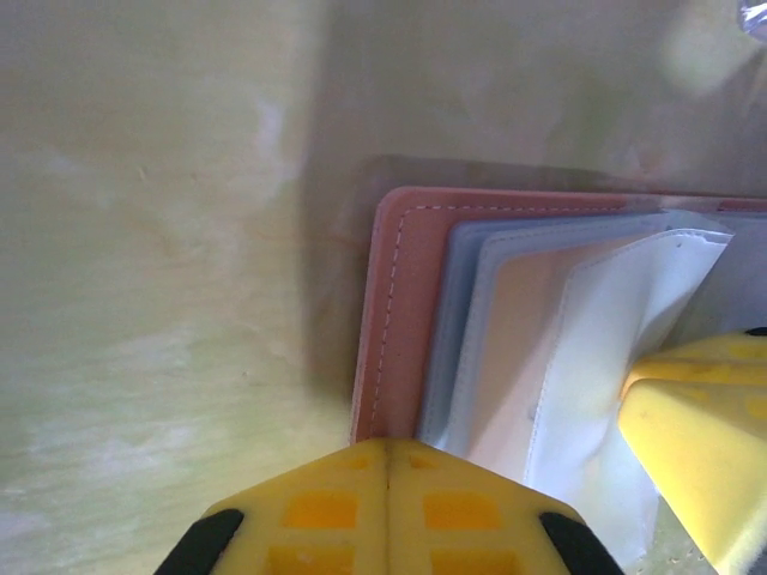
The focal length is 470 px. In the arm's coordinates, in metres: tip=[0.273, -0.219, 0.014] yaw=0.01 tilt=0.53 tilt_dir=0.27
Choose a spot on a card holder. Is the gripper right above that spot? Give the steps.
Card holder: pixel (402, 312)
Going straight down, the gripper lands at: (388, 434)
Gap right in the image ≈ 0.001 m
Gap up in the image ≈ 0.028 m
Image right, in the arm's axes = (cos(yaw), sin(yaw)) = (cos(0.01), sin(0.01)) = (1.000, 0.010)
Image up, in the arm's axes = (-sin(yaw), cos(yaw)) = (-0.010, 1.000)
Move = gap right · image right + gap up · image up = 0.001 · (1.000, 0.010) + 0.028 · (-0.010, 1.000) = (0.001, 0.028) m
Target = tip + move = (0.273, -0.219) + (0.001, 0.028) = (0.274, -0.191) m
Length of the move = √(0.001² + 0.028²) = 0.028 m
Lined up (within 0.02 m)? 0.028 ≥ 0.02, so no
